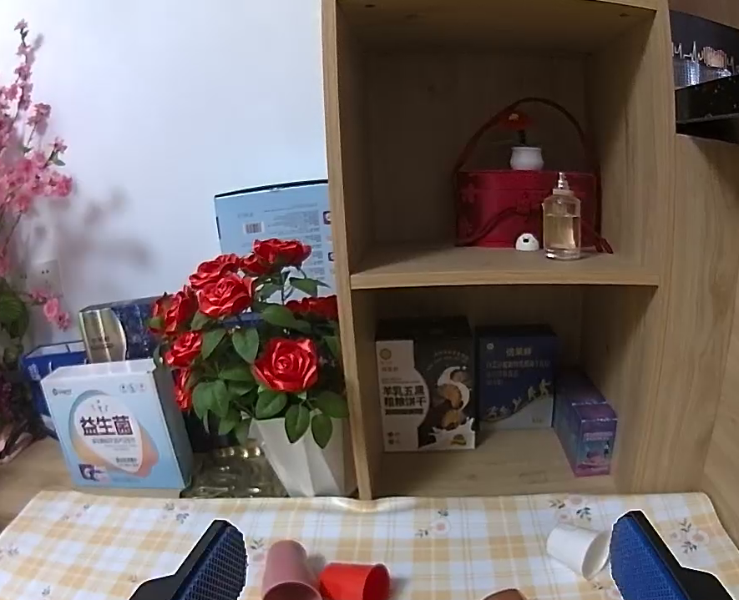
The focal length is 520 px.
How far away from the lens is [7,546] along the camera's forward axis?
2.175 ft

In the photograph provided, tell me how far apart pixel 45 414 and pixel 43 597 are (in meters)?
0.67

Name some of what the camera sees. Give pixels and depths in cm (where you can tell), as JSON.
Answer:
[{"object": "white cup", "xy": [579, 550], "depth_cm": 53.4}, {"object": "pink cup", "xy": [291, 586], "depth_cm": 55.4}, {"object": "red cup", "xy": [357, 587], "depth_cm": 51.0}, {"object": "wooden shelf", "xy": [499, 256]}]

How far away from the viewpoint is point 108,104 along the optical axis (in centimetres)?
101.4

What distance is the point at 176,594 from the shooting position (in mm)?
80

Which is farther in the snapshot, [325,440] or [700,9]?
[700,9]

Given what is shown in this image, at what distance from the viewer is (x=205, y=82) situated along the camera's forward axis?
38.90 inches

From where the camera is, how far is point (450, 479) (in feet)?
2.76

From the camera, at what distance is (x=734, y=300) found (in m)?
0.60

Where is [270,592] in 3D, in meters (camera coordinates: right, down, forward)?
(-0.124, 0.336, 0.529)

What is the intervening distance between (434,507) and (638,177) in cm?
57.8

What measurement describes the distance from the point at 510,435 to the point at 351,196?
571 mm

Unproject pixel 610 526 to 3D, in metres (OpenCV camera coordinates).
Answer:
(0.346, 0.317, 0.632)

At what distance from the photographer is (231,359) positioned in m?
0.67

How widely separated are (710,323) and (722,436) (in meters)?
0.18

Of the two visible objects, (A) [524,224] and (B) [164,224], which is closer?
(A) [524,224]

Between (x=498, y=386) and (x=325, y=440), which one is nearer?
(x=325, y=440)

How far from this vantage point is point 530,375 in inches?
37.66
